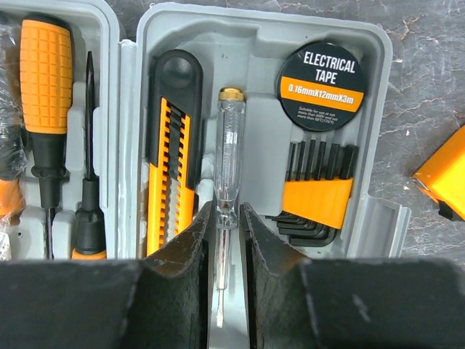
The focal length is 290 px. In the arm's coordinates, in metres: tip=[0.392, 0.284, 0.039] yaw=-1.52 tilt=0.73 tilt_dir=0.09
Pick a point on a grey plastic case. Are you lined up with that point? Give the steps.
Grey plastic case: pixel (241, 46)
Where the gripper would land if lowered straight down: (227, 207)
Error right in the image ≈ 0.007 m
Error up in the image ≈ 0.084 m
Image right, in the arm's axes = (cos(yaw), sin(yaw)) = (cos(-1.52), sin(-1.52)) = (0.051, -0.999)
Image up, in the arm's axes = (-sin(yaw), cos(yaw)) = (0.999, 0.051)
Move = error right × image right + error up × image up = 0.007 × (0.051, -0.999) + 0.084 × (0.999, 0.051) = (0.084, -0.003) m
Target = tip + move = (0.392, 0.284) + (0.084, -0.003) = (0.476, 0.281) m
Distance to move = √(0.084² + (-0.003)²) = 0.084 m
Lined up (within 0.02 m)? 0.084 ≥ 0.02, so no
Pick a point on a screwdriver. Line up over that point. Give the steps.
Screwdriver: pixel (46, 62)
Where the gripper would land if lowered straight down: (227, 207)
Error right in the image ≈ -0.087 m
Error up in the image ≈ 0.074 m
Image right, in the arm's axes = (cos(yaw), sin(yaw)) = (cos(-1.52), sin(-1.52)) = (0.051, -0.999)
Image up, in the arm's axes = (-sin(yaw), cos(yaw)) = (0.999, 0.051)
Move = error right × image right + error up × image up = -0.087 × (0.051, -0.999) + 0.074 × (0.999, 0.051) = (0.069, 0.091) m
Target = tip + move = (0.392, 0.284) + (0.069, 0.091) = (0.461, 0.375) m
Distance to move = √(0.069² + 0.091²) = 0.114 m
Lined up before moving (within 0.02 m)? 0.114 ≥ 0.02, so no
